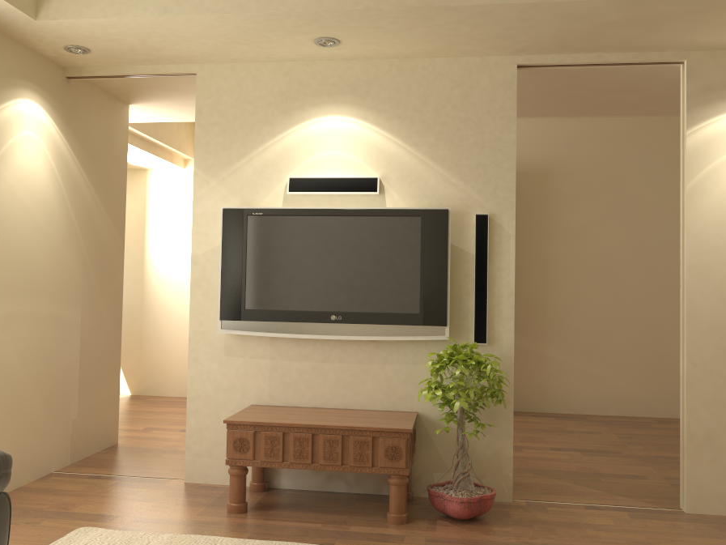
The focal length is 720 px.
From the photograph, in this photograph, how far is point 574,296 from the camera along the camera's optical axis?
7.29m

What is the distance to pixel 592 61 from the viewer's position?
416cm

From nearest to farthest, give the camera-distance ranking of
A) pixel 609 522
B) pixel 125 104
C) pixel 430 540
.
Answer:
pixel 430 540, pixel 609 522, pixel 125 104

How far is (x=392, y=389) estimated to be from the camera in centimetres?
427

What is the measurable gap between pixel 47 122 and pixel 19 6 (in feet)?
3.05

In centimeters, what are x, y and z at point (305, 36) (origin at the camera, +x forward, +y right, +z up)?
(394, -32, 131)

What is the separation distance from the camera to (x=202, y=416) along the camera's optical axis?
174 inches

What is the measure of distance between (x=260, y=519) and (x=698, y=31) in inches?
135

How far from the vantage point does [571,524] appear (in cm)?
380

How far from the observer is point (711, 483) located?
13.2 feet

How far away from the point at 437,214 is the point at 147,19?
1.89m

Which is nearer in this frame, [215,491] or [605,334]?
[215,491]

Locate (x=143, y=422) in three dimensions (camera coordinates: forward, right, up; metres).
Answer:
(6.32, -1.93, -1.32)

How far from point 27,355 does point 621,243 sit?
5539 mm

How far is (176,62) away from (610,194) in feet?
15.3

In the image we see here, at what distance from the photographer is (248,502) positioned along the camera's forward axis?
159 inches

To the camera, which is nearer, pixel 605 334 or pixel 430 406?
pixel 430 406

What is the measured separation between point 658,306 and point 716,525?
365 cm

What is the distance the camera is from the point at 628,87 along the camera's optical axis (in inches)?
190

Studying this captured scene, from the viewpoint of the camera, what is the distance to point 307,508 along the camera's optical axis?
3.95 m

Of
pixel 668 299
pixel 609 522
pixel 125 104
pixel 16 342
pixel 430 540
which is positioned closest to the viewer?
pixel 430 540

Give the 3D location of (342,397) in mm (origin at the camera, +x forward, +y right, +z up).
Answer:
(4301, -121, -744)
